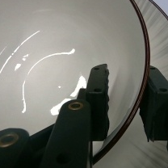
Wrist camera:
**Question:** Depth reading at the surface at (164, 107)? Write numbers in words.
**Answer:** three inches

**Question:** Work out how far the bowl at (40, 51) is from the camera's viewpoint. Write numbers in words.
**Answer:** six inches

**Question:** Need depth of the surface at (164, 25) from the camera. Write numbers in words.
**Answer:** five inches

